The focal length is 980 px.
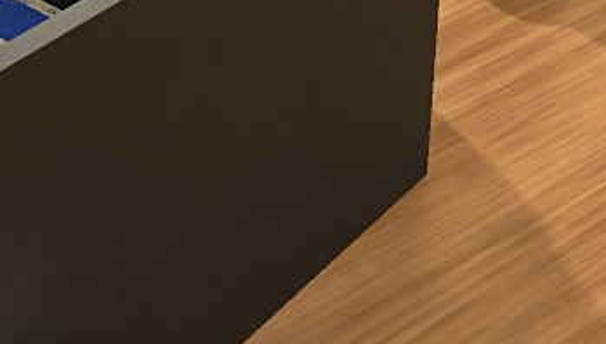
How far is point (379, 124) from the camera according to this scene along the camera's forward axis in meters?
0.454

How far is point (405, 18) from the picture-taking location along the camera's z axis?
41.9cm

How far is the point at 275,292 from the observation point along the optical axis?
466 mm

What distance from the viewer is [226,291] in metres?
0.430

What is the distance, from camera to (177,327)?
41.6 centimetres

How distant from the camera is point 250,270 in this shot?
1.432 feet
